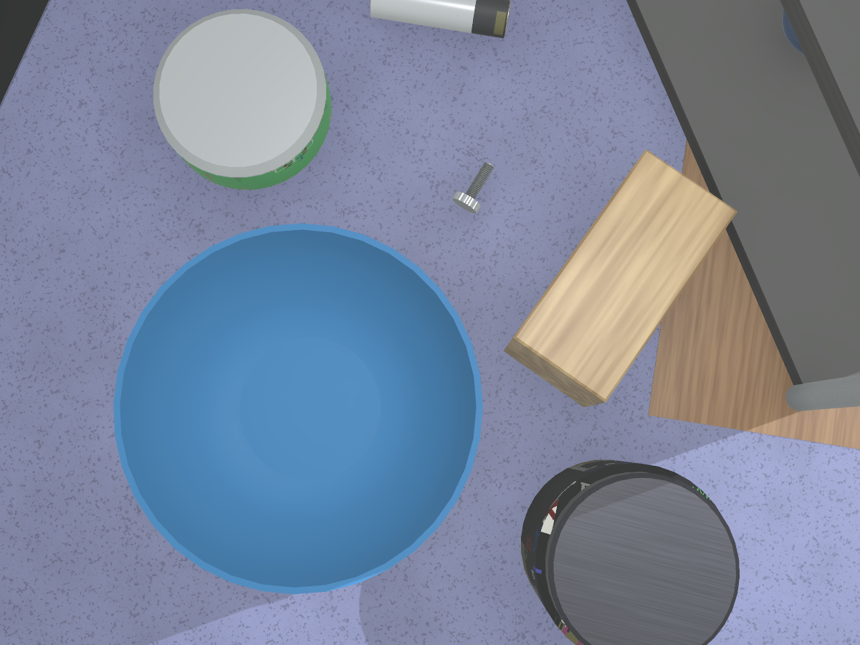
Input: At what distance from the camera does the bolt at (474, 190) appear?
Output: 54.5 cm
Input: The jar at (630, 556) — depth?
Output: 42.9 cm
Input: What's the distance to the can at (243, 99) from the camera position?
Output: 52.5 cm
Input: What's the 3D distance the block at (620, 281) to the bolt at (474, 190)?
Output: 10.6 cm
Input: Checking: how far is the block at (620, 281) from my camera right now?
Output: 47.4 cm
Input: The jar at (630, 556) and pixel (184, 101): distance?
Output: 29.8 cm
Input: Say whether pixel (659, 317) is located less than 100 cm from the camera that shot this.
Output: Yep
